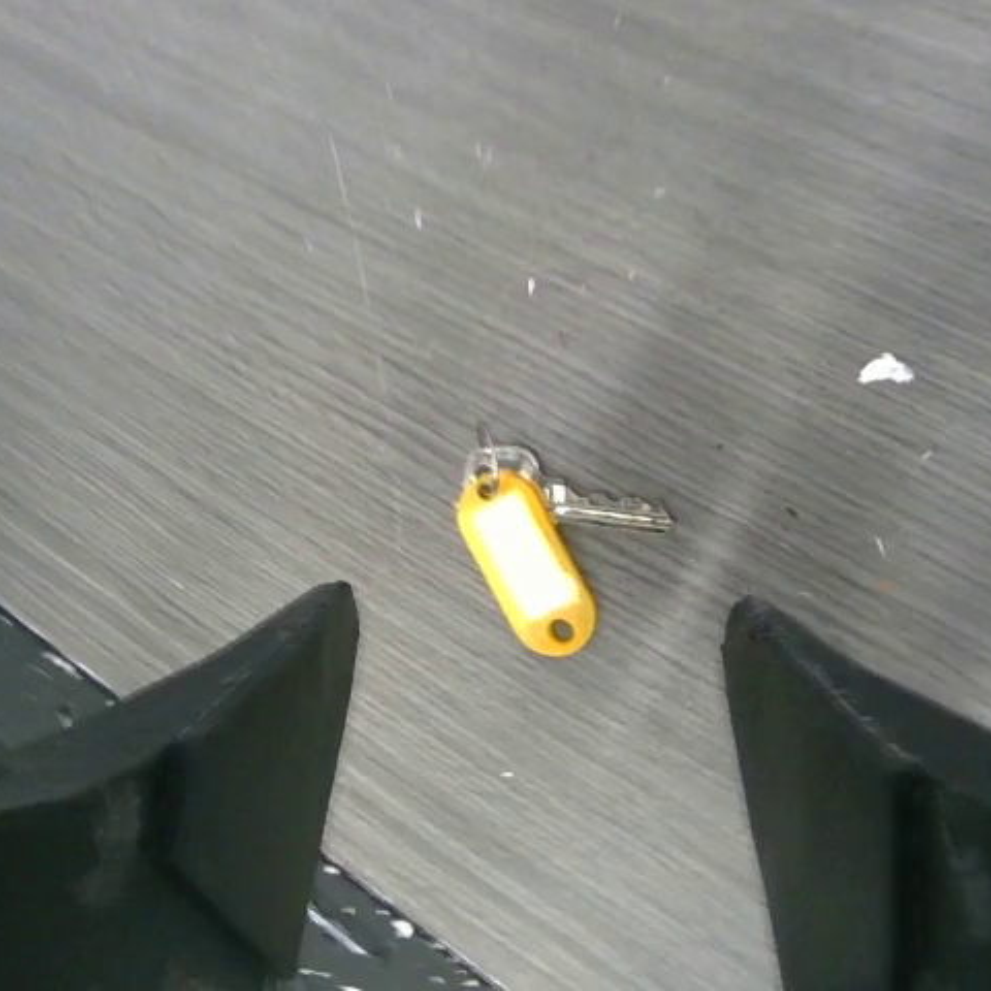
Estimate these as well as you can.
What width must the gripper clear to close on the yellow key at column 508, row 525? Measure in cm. About 2.2 cm, judging by the image.
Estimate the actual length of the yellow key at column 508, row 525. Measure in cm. I make the yellow key at column 508, row 525 about 5.0 cm.
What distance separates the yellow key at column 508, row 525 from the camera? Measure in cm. 21.8 cm or so.
